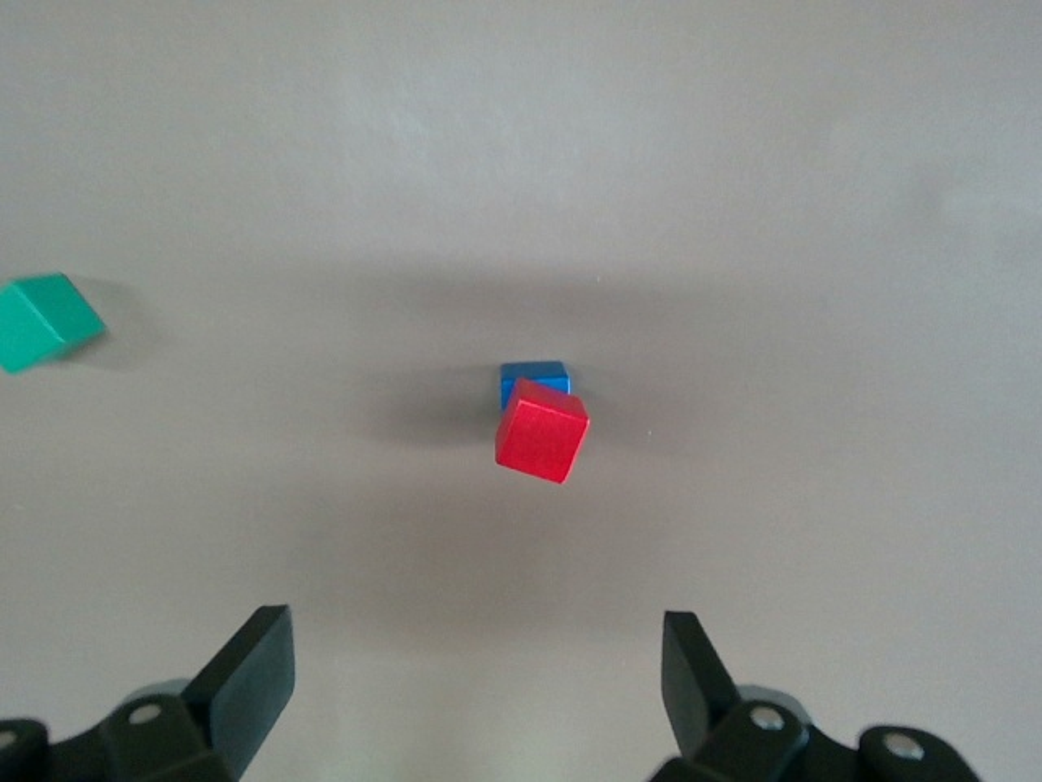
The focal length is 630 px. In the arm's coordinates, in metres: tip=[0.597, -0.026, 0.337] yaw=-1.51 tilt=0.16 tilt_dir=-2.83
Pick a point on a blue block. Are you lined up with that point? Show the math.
Blue block: at (547, 373)
Spot straight below the gripper: (489, 354)
Offset right in the image ≈ 0.043 m
Offset up in the image ≈ -0.010 m
Image right, in the arm's axes = (cos(yaw), sin(yaw)) = (cos(-1.51), sin(-1.51)) = (0.061, -0.998)
Image up, in the arm's axes = (-sin(yaw), cos(yaw)) = (0.998, 0.061)
Move = offset right × image right + offset up × image up = 0.043 × (0.061, -0.998) + (-0.010) × (0.998, 0.061) = (-0.007, -0.044) m
Goal = tip + move = (0.597, -0.026) + (-0.007, -0.044) = (0.590, -0.070) m
Length of the move = √((-0.007)² + (-0.044)²) = 0.045 m
Lined up (within 0.02 m)? 0.045 ≥ 0.02, so no
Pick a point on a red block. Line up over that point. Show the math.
Red block: at (544, 424)
Spot straight below the gripper: (489, 354)
Offset right in the image ≈ 0.036 m
Offset up in the image ≈ -0.025 m
Image right, in the arm's axes = (cos(yaw), sin(yaw)) = (cos(-1.51), sin(-1.51)) = (0.061, -0.998)
Image up, in the arm's axes = (-sin(yaw), cos(yaw)) = (0.998, 0.061)
Move = offset right × image right + offset up × image up = 0.036 × (0.061, -0.998) + (-0.025) × (0.998, 0.061) = (-0.023, -0.037) m
Goal = tip + move = (0.597, -0.026) + (-0.023, -0.037) = (0.574, -0.063) m
Length of the move = √((-0.023)² + (-0.037)²) = 0.044 m
Lined up to begin with (within 0.02 m)? 0.044 ≥ 0.02, so no
